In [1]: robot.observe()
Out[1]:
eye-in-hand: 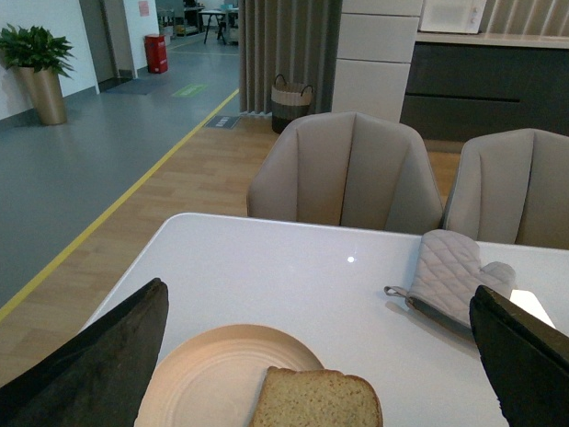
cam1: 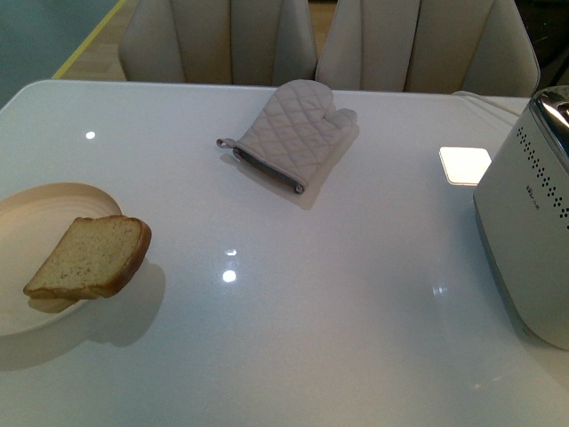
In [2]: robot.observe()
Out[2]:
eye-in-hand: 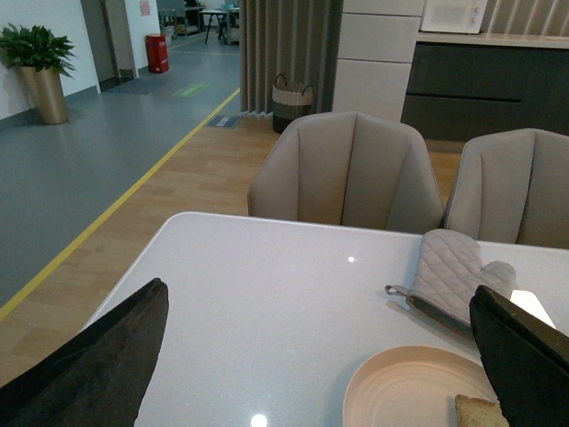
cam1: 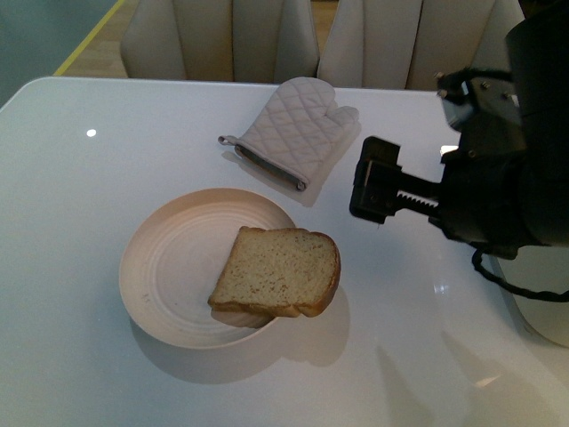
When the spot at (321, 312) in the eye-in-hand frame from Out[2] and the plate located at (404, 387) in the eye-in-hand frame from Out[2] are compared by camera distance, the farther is the spot at (321, 312) in the eye-in-hand frame from Out[2].
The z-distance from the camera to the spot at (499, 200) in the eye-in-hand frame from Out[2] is 838 mm.
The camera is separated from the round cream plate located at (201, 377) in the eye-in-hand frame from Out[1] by 464 mm.
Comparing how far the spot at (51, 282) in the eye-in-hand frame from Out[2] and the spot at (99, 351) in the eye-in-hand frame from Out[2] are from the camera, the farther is the spot at (51, 282) in the eye-in-hand frame from Out[2].
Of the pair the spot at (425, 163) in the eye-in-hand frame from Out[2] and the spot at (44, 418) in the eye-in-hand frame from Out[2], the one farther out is the spot at (425, 163) in the eye-in-hand frame from Out[2].
